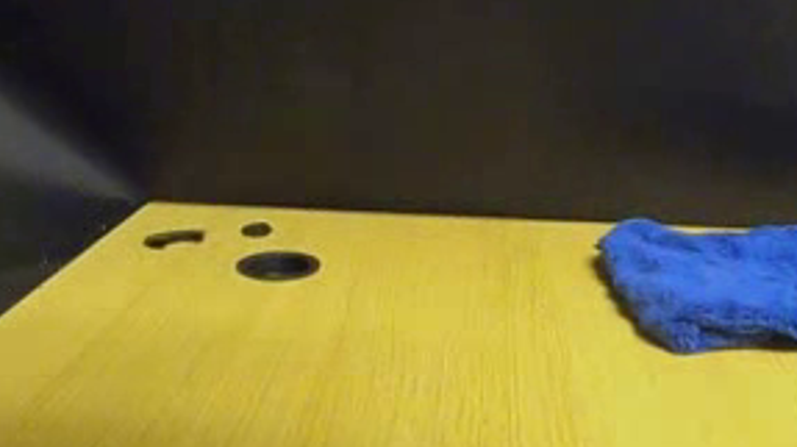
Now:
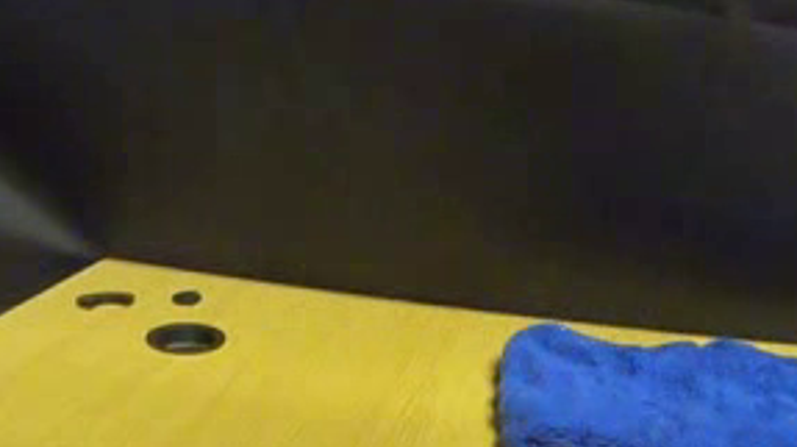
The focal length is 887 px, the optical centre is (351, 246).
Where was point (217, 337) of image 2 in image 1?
[309, 262]
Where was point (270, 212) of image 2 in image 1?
[347, 134]
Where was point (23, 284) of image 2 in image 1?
[72, 235]
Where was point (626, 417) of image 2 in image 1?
[757, 291]
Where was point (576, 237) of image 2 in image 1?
[653, 140]
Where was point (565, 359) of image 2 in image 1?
[669, 248]
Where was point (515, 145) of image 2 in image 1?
[596, 53]
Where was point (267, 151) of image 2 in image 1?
[345, 71]
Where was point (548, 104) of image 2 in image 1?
[627, 11]
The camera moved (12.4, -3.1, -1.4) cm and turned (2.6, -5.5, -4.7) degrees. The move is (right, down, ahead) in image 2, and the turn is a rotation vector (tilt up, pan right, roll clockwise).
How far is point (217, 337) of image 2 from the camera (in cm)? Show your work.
In image 1: (309, 262)
Lens distortion: too large to triangulate
Depth: about 60.6 cm
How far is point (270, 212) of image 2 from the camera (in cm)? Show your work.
In image 1: (347, 134)
Lens distortion: too large to triangulate
Depth: about 64.7 cm
